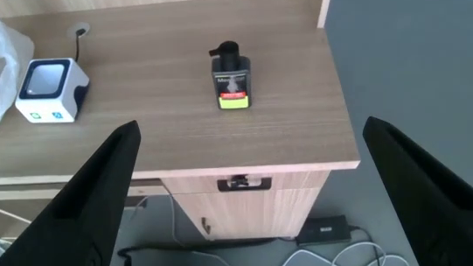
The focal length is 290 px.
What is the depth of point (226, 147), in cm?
49.4
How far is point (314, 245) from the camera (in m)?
1.078
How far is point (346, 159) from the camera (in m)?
0.466
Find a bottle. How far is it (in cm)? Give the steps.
Pixel: (232, 65)
Endpoints: (213, 77), (250, 72)
Size in pixels = √((250 - 213)² + (77 - 72)²) = 37 px
Actual size ≈ 6.0 cm
Depth = focal length × actual size / size in pixels = 290 × 6.0 / 37 = 47.0 cm
